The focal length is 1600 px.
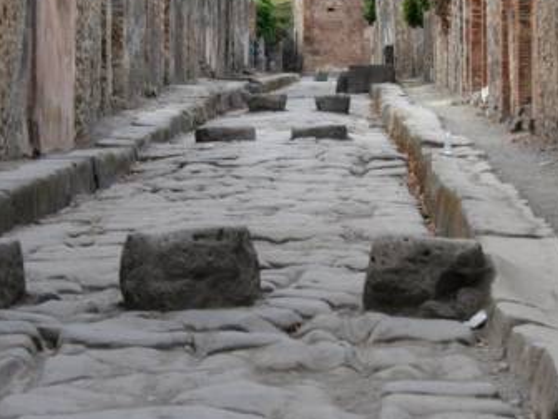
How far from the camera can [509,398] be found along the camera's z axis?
4.69m

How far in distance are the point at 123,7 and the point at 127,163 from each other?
22.8 feet

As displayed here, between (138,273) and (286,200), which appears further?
(286,200)

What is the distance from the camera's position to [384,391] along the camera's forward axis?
4770 mm

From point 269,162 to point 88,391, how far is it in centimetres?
862

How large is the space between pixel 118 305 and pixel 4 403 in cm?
165

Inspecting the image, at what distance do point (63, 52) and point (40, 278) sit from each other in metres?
6.40

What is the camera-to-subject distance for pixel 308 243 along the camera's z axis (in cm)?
806

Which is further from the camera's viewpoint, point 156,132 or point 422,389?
point 156,132

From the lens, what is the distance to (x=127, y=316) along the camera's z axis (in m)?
5.98

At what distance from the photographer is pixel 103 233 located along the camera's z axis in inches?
343

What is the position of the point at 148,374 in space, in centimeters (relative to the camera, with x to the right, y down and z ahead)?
(-40, 51, 500)

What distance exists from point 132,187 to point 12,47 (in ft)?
4.30

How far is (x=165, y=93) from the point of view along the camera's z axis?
75.7 ft

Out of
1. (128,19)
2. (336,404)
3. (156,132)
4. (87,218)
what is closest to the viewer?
(336,404)

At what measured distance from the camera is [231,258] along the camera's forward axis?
6.11 meters

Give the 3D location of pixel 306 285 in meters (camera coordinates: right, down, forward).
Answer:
(0.11, 0.31, 6.68)

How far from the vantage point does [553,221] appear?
8433mm

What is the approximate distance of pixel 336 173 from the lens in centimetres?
1219

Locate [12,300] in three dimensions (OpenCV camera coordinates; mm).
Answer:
(-1018, 346, 6168)

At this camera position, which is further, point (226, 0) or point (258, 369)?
point (226, 0)

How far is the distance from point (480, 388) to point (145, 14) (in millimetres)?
17734

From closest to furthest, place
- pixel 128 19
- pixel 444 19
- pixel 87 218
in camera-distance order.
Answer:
pixel 87 218
pixel 128 19
pixel 444 19
